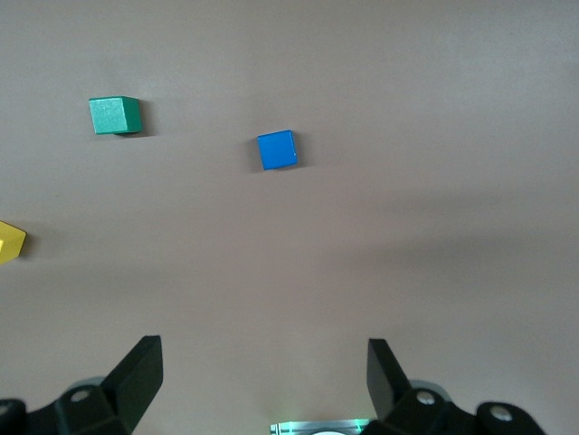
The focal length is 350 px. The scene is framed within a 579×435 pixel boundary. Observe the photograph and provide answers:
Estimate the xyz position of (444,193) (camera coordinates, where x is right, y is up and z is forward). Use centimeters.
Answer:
(25.2, 4.2, 57.6)

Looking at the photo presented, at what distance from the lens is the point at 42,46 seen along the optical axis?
52.0 centimetres

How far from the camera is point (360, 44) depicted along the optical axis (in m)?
0.52

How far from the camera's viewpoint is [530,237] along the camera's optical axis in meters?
0.59

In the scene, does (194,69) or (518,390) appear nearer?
(194,69)

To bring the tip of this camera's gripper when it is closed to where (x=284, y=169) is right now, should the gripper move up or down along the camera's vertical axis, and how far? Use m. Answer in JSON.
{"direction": "up", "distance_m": 0.139}

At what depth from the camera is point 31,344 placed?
2.123ft

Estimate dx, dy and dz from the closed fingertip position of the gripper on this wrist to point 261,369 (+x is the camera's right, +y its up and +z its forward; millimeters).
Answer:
(-46, -224, 497)

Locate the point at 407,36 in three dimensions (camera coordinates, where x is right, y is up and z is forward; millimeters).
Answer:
(172, 271, 518)

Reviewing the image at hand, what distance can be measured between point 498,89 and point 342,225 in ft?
1.05

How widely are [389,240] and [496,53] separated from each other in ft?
1.08

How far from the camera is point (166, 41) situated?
0.52 metres

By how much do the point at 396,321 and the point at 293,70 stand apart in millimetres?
464

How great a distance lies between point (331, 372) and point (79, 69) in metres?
0.67

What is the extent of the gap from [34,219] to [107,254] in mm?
131

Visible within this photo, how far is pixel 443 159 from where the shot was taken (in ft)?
1.85

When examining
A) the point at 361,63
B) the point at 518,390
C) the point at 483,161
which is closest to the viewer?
the point at 361,63

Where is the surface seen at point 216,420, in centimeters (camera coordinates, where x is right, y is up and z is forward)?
(-14.9, -39.9, 69.0)

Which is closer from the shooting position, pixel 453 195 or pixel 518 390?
pixel 453 195

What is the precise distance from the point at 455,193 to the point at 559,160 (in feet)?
0.57

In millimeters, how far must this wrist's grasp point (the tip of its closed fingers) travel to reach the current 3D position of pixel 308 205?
428

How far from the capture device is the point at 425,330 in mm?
639

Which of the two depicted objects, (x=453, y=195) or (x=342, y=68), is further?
(x=453, y=195)

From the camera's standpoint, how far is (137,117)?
1.754 feet

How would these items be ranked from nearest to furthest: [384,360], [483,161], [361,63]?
[384,360] → [361,63] → [483,161]

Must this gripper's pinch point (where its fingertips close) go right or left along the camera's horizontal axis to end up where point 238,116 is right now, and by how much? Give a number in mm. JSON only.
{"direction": "left", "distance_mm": 73}

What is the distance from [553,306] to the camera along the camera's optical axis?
2.058 feet
